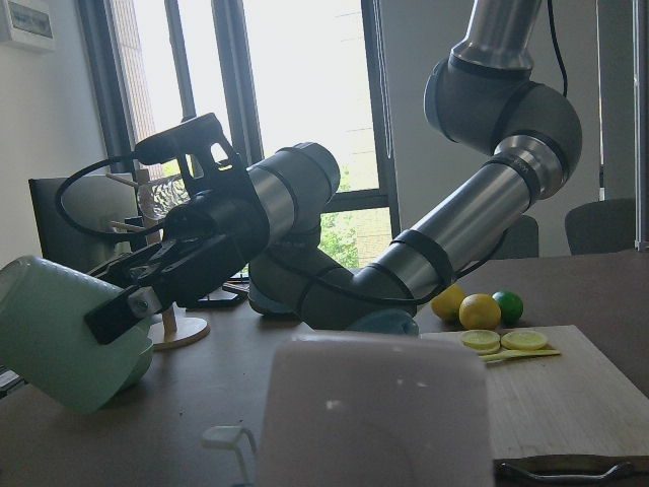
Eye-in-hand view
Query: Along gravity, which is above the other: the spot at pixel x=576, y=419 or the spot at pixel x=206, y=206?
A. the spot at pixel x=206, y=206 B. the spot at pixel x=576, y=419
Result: A
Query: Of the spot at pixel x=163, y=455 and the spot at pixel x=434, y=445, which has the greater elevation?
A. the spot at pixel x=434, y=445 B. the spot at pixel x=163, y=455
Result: A
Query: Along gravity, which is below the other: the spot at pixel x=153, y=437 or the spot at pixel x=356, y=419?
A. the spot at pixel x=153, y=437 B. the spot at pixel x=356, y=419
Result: A
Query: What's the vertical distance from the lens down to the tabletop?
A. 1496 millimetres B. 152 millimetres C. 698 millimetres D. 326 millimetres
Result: D
